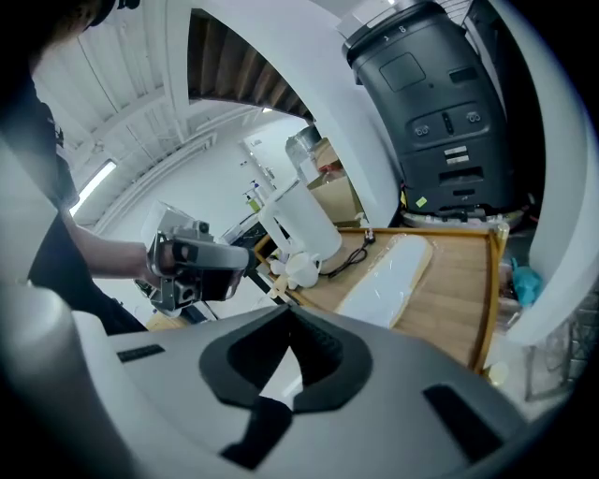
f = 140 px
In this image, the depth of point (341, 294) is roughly 31.5 cm.
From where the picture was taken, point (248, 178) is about 303.7 cm away.
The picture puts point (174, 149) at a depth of 211.3 cm.
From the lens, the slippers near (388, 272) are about 24.0 cm away.
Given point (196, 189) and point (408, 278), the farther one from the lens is point (196, 189).
